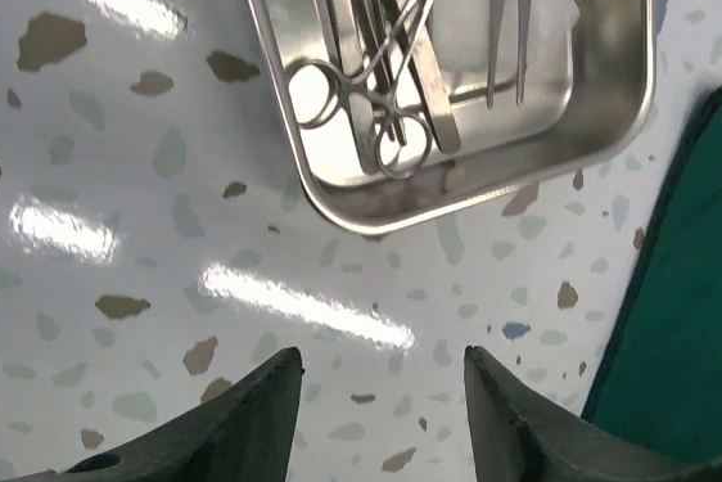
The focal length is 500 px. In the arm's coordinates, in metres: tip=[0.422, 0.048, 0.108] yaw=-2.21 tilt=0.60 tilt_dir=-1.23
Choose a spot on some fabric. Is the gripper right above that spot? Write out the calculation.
Fabric: at (707, 369)
Where the gripper would land: (318, 258)
Error right in the image ≈ 0.288 m
Error up in the image ≈ -0.123 m
Image right, in the arm's axes = (cos(yaw), sin(yaw)) = (cos(-2.21), sin(-2.21)) = (-0.597, -0.803)
Image up, in the arm's axes = (-sin(yaw), cos(yaw)) = (0.803, -0.597)
Move = error right × image right + error up × image up = 0.288 × (-0.597, -0.803) + (-0.123) × (0.803, -0.597) = (-0.271, -0.158) m
New position = tip + move = (0.422, 0.048) + (-0.271, -0.158) = (0.151, -0.110) m
Distance to move = √((-0.271)² + (-0.158)²) = 0.314 m
Lined up (within 0.02 m)? 0.314 ≥ 0.02, so no
